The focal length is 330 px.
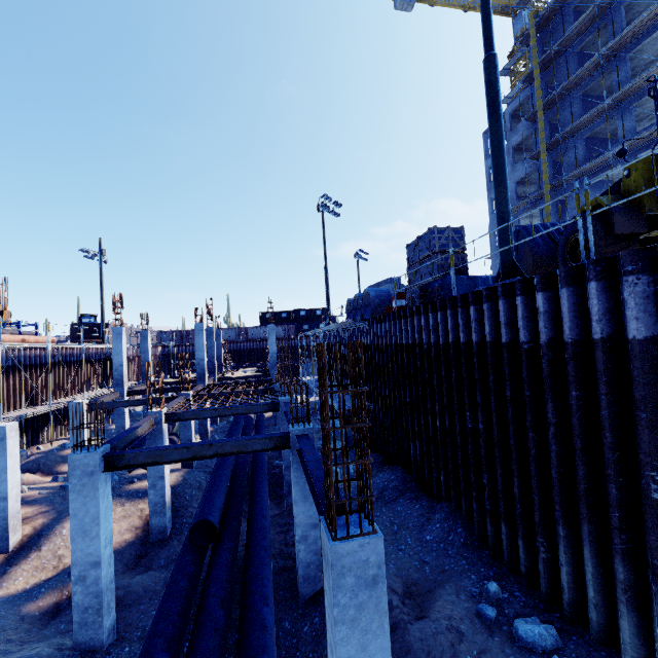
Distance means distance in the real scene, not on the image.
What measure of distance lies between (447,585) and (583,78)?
3966 centimetres

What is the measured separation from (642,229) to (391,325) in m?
7.67

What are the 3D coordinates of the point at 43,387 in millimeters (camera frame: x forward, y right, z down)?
(22469, -19485, 3967)

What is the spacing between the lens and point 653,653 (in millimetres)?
4652

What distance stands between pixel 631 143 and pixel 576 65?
1119 cm

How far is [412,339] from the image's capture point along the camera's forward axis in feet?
37.1

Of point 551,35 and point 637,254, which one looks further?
point 551,35

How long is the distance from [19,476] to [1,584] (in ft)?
10.7

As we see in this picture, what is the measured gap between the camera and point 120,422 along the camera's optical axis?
21.1 m

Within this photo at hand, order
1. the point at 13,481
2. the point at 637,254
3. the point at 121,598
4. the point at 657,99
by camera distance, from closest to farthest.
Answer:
the point at 637,254
the point at 657,99
the point at 121,598
the point at 13,481

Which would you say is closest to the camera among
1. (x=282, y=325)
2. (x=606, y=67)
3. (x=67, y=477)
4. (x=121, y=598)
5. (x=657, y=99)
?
(x=657, y=99)

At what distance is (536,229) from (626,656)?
11.4 meters

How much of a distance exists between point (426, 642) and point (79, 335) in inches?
1713

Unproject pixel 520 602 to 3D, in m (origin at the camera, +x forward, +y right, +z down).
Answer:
(6.41, 3.73, 5.34)

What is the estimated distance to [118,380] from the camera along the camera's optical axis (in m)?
21.2

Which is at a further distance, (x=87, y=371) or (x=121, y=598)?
(x=87, y=371)

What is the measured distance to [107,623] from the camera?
7.55 meters

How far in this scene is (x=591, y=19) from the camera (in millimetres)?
27297

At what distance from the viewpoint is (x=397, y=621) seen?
6.45m

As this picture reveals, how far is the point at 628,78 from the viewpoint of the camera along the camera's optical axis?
25.5 meters

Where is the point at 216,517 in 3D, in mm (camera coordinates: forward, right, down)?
(8789, -3008, 5040)

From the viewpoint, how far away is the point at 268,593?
680 cm

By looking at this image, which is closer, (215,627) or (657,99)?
(215,627)
